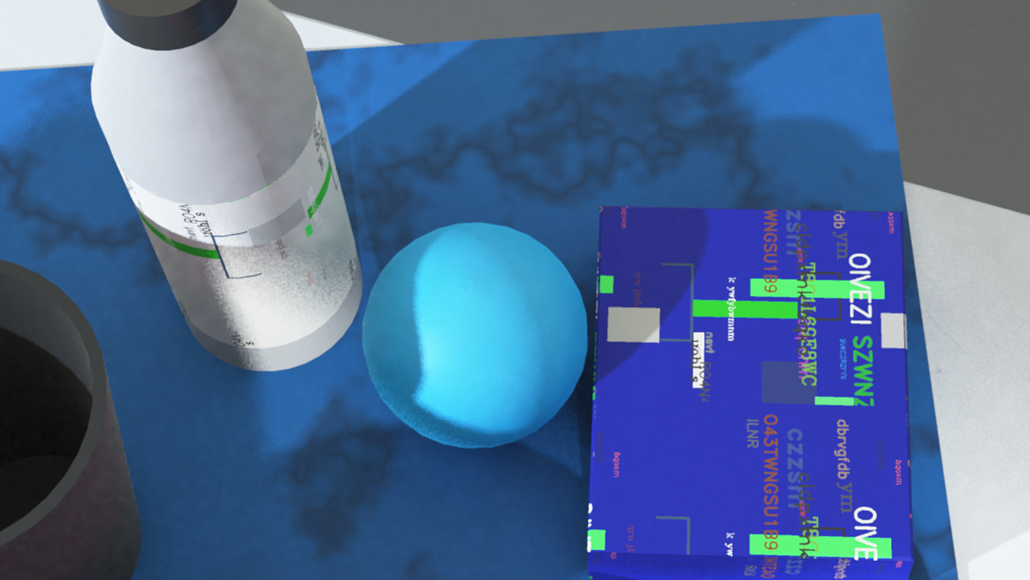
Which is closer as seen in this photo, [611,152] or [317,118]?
[317,118]

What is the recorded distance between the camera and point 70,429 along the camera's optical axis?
1.828ft

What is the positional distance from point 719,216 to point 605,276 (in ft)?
0.11

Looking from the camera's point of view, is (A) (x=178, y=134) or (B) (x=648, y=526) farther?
(B) (x=648, y=526)

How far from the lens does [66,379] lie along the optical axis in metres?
0.53

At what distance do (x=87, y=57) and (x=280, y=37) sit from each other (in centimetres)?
16.3

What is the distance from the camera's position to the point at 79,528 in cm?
49.7

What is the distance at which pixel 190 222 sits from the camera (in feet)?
1.67

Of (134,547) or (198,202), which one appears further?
(134,547)

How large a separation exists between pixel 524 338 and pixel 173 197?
3.59 inches

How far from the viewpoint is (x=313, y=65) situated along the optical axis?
626 millimetres

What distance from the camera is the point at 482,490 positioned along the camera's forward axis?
0.57m

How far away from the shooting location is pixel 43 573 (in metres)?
0.50

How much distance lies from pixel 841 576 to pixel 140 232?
0.21 metres

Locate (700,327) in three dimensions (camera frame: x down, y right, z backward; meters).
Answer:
(0.010, 0.047, -0.555)

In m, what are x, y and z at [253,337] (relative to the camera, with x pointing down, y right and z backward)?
(0.012, -0.067, -0.566)

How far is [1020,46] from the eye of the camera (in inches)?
62.43
